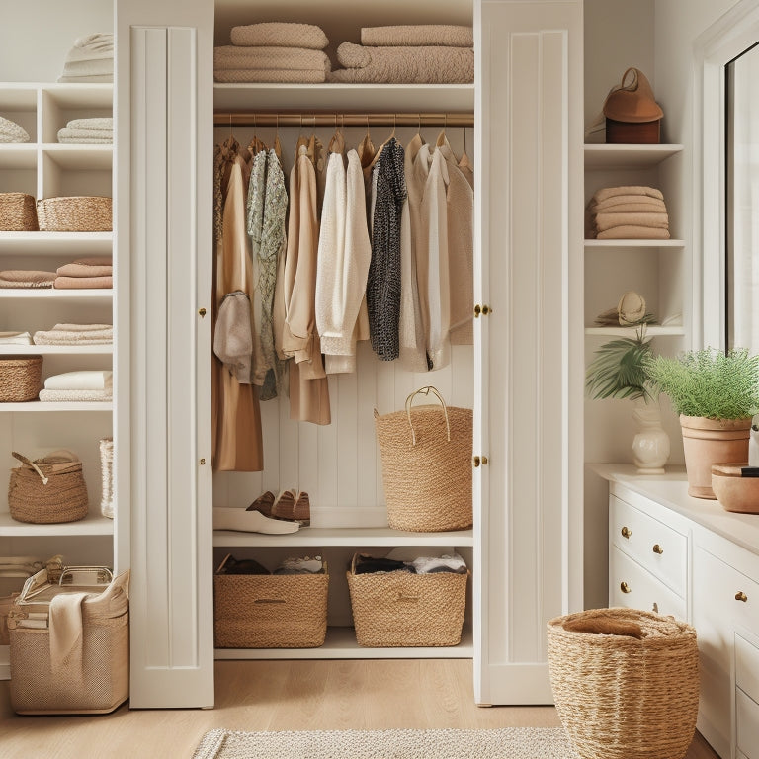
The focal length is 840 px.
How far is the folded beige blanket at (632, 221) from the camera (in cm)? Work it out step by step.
Edge pixels: (595, 222), (668, 220)
Real size: about 26.1 cm
Apparent size = sqrt((668 - 595)^2 + (222 - 220)^2) = 73 px
Depth = focal length * real size / apparent size = 840 * 26.1 / 73 = 300.3 cm
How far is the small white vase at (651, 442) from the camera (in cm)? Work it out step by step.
Edge pixels: (651, 402), (651, 474)
Real size: about 25.5 cm
Apparent size = 474 - 402 = 72 px
Depth = focal length * real size / apparent size = 840 * 25.5 / 72 = 297.5 cm
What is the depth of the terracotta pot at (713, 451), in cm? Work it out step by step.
Edge pixels: (711, 418), (711, 500)
Real size: about 23.5 cm
Apparent size = 500 - 418 = 82 px
Depth = focal length * real size / apparent size = 840 * 23.5 / 82 = 240.7 cm
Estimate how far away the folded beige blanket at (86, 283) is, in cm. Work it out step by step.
Edge pixels: (54, 282), (112, 282)
Real size: about 21.3 cm
Apparent size = 112 - 54 = 58 px
Depth = focal length * real size / apparent size = 840 * 21.3 / 58 = 308.5 cm
